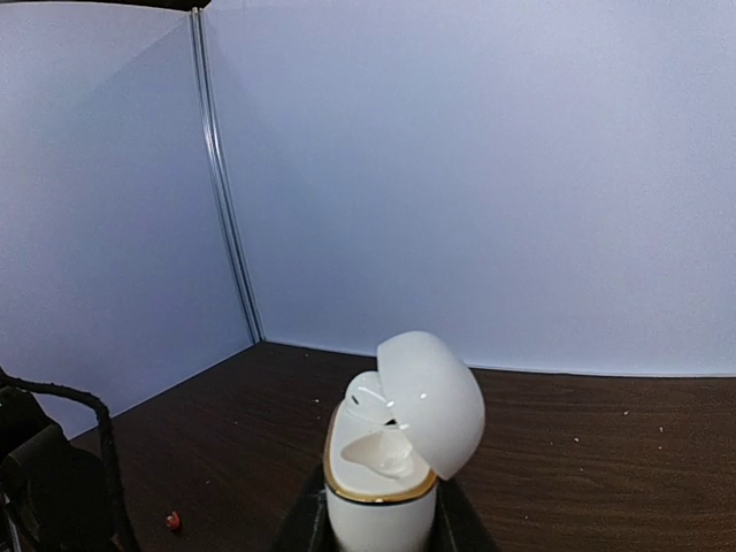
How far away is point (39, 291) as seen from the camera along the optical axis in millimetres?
576

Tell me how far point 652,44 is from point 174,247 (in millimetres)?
1016

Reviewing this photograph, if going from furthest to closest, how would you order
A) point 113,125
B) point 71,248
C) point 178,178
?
point 178,178 > point 113,125 > point 71,248

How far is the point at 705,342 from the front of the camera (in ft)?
1.43

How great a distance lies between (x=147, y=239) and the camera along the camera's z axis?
789 millimetres

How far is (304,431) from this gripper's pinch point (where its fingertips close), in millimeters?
495

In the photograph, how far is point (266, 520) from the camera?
1.204ft

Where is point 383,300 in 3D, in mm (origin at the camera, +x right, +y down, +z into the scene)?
(19, 53, 760)

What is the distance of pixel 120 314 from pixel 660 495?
0.97m

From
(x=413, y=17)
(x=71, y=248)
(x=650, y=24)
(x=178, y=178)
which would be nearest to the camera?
(x=650, y=24)

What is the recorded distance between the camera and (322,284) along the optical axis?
2.753ft

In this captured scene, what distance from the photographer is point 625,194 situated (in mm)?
469

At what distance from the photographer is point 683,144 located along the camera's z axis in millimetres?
400

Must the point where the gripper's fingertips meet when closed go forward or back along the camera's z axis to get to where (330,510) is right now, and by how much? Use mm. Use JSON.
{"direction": "back", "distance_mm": 25}

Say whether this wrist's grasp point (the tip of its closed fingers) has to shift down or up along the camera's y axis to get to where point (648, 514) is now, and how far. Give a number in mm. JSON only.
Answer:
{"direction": "down", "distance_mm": 178}

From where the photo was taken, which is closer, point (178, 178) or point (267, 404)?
point (267, 404)

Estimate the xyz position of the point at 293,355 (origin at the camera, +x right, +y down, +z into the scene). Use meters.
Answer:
(-0.178, 0.184, 0.844)

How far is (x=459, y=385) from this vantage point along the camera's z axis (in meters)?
0.07

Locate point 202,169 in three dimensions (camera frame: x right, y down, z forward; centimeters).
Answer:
(-43.6, -26.5, 91.0)

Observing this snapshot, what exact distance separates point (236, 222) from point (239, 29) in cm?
49.6

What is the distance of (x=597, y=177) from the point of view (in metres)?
0.49

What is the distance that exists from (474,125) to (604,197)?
8.95 inches

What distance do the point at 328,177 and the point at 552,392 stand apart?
0.56 metres

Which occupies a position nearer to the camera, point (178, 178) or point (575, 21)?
point (575, 21)

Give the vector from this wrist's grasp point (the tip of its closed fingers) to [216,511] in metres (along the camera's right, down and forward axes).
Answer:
(-0.190, 0.231, 0.291)

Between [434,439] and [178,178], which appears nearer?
[434,439]

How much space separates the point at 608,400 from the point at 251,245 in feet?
2.76
